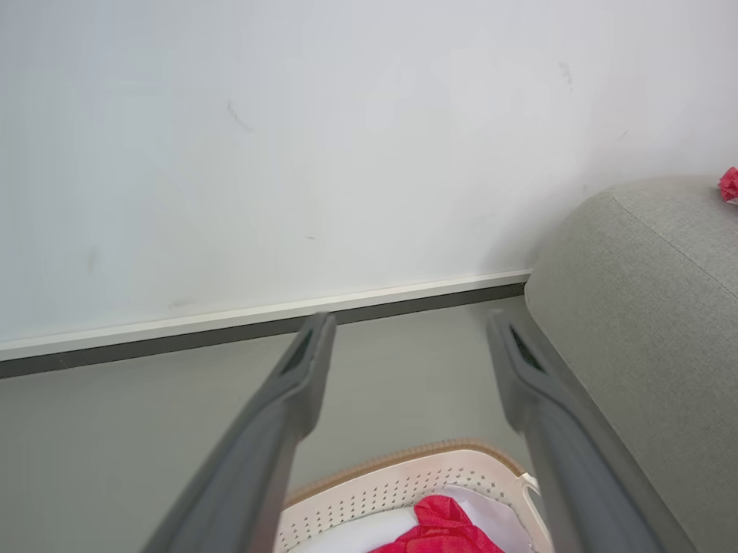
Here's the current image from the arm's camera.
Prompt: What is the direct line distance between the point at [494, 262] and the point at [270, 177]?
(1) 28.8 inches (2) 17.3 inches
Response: (2)

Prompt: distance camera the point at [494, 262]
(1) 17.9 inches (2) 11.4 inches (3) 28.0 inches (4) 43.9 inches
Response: (3)

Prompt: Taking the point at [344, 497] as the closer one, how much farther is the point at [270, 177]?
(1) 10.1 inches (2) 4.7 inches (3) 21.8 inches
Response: (2)

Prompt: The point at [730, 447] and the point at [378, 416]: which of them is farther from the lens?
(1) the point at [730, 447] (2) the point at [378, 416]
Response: (2)

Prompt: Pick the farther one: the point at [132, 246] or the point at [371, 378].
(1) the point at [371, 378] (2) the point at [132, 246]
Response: (1)

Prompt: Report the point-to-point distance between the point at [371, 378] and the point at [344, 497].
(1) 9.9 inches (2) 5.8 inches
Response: (1)

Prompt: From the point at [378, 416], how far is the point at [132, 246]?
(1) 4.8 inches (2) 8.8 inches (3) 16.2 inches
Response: (3)

